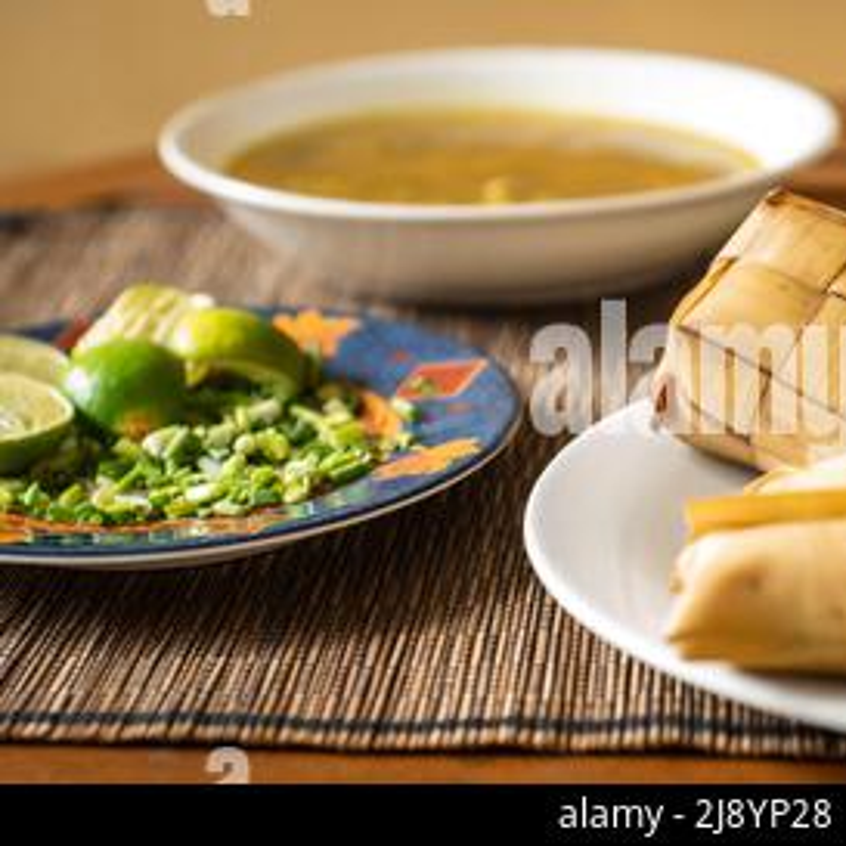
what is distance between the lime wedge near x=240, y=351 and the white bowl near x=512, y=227 10.3cm.
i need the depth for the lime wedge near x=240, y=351 75.8cm.
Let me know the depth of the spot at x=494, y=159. 94.9cm.
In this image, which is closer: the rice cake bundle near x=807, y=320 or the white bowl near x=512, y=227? The rice cake bundle.
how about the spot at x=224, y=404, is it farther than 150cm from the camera No.
